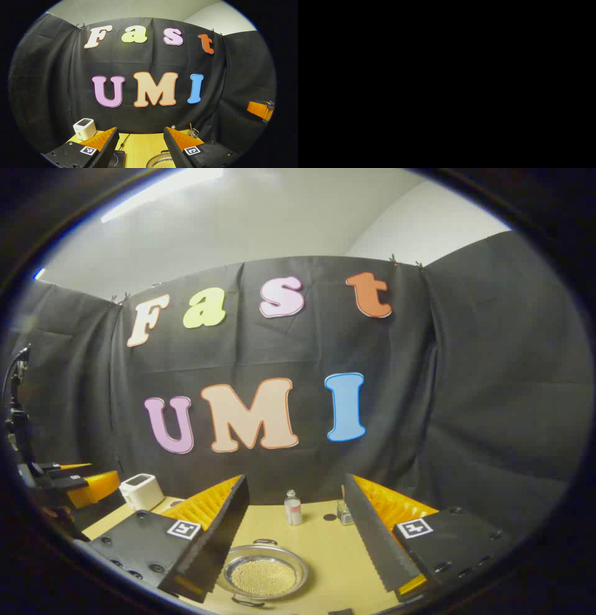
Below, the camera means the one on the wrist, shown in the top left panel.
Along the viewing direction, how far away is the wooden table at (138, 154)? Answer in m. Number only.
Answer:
0.433
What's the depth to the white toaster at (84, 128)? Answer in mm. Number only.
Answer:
466
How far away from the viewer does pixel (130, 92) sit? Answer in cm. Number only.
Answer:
68.2
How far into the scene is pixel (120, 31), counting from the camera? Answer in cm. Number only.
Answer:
69.7
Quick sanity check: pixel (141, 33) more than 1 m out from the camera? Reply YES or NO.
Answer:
NO.
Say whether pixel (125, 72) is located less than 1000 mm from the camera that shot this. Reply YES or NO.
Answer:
YES.
